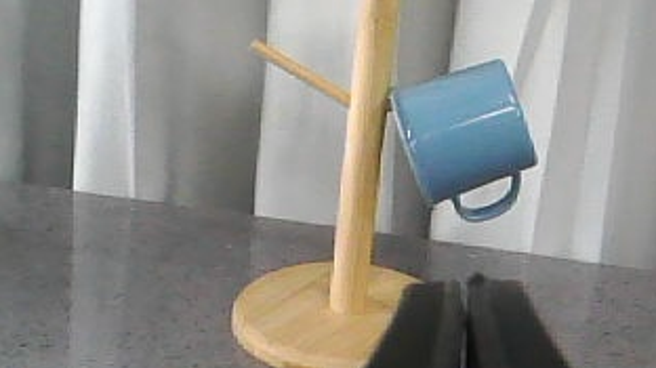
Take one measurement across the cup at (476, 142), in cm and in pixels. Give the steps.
Physical size ≈ 6.7 cm
Endpoints: (410, 164), (526, 126)
Size in pixels = √((526 − 410)² + (164 − 126)²) = 122 px
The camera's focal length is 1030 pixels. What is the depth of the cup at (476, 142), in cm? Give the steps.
Depth = focal length × physical size / size in pixels = 1030 × 6.7 / 122 = 56.6 cm
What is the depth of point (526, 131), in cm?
57.0
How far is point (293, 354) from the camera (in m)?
0.559
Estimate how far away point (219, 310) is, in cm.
61.8
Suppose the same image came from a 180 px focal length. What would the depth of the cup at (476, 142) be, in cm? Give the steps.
Depth = focal length × physical size / size in pixels = 180 × 6.7 / 122 = 9.9 cm
